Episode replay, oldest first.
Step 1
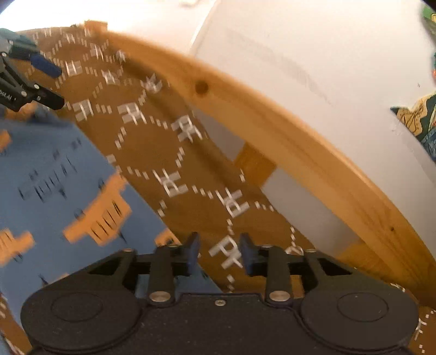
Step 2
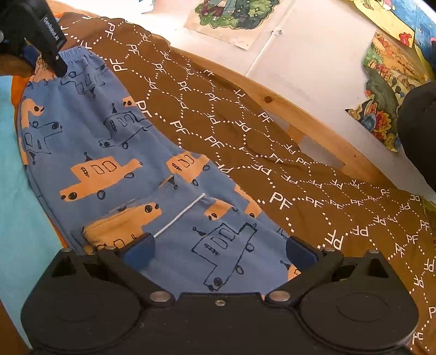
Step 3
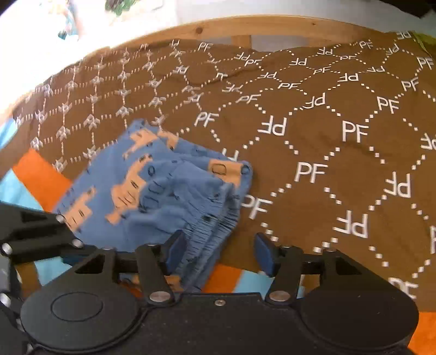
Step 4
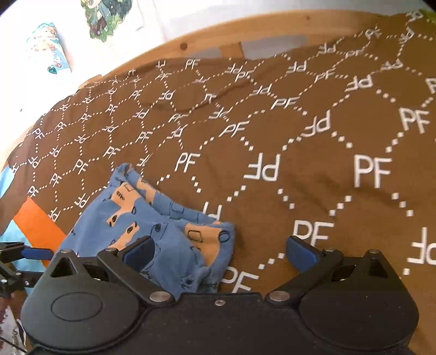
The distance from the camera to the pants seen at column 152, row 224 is 189 millimeters.
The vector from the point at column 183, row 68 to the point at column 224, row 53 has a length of 96 millimeters.
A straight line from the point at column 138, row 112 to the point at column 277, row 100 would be 290 millimeters long.
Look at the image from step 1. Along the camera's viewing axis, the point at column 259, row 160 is 229 millimeters out.
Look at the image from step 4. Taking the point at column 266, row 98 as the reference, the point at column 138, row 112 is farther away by 131 millimeters.
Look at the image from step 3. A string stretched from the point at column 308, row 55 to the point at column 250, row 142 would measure 267 millimeters.
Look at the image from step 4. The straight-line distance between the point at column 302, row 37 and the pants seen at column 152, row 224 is 407 millimeters.
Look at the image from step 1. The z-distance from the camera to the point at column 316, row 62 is 205 millimeters.
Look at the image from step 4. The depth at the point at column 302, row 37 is 288 millimeters.
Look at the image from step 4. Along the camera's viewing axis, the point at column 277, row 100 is 238 millimeters out.
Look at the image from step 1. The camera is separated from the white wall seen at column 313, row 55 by 202 millimeters.
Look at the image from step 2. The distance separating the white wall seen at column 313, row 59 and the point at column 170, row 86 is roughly 432 millimeters.
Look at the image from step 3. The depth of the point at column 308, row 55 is 317 millimeters.
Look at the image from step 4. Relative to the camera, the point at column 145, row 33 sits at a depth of 431 millimeters.
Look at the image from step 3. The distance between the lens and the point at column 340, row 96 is 205 millimeters.
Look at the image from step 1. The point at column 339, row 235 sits 205 millimeters from the camera.
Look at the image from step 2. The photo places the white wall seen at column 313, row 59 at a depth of 473 millimeters.
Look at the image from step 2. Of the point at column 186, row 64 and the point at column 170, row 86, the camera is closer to the point at column 170, row 86.
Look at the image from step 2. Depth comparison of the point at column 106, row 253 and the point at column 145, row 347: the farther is the point at column 106, row 253.
